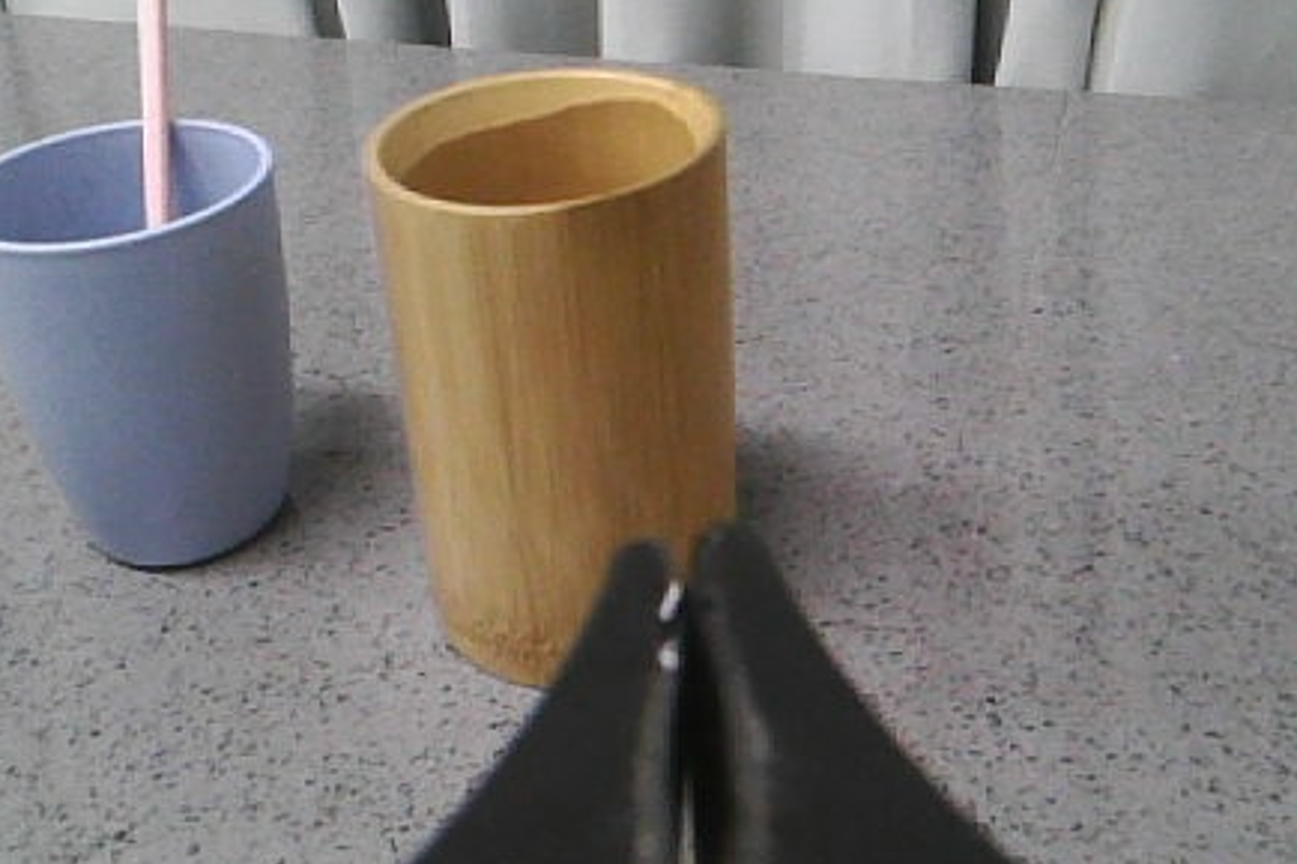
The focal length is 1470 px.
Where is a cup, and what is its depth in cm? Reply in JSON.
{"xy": [138, 339], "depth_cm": 35.3}
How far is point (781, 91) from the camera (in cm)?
69.2
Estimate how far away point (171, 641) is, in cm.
37.3
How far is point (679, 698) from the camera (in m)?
0.091
